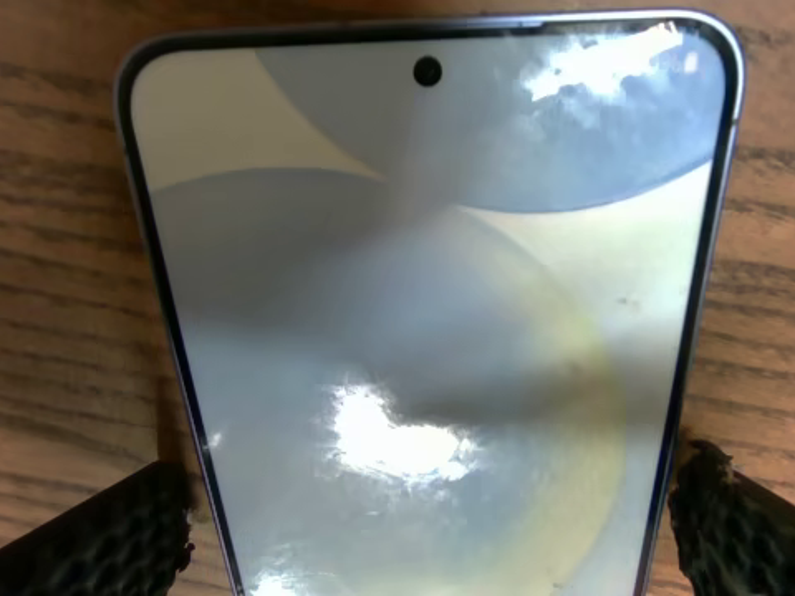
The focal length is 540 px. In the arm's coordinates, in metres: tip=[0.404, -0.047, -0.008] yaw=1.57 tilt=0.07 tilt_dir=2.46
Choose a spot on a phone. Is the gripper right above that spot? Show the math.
Phone: at (431, 514)
Where the gripper would land: (410, 489)
Gap right in the picture ≈ 0.004 m
Gap up in the picture ≈ -0.004 m
Picture right, in the arm's axes = (cos(yaw), sin(yaw)) = (cos(1.57), sin(1.57)) = (0.001, 1.000)
Picture up, in the arm's axes = (-sin(yaw), cos(yaw)) = (-1.000, 0.001)
Move = gap right × picture right + gap up × picture up = 0.004 × (0.001, 1.000) + (-0.004) × (-1.000, 0.001) = (0.004, 0.004) m
Goal = tip + move = (0.404, -0.047) + (0.004, 0.004) = (0.408, -0.043) m
Distance to move = √(0.004² + 0.004²) = 0.006 m
Lined up (within 0.02 m)? 0.006 < 0.02, so yes
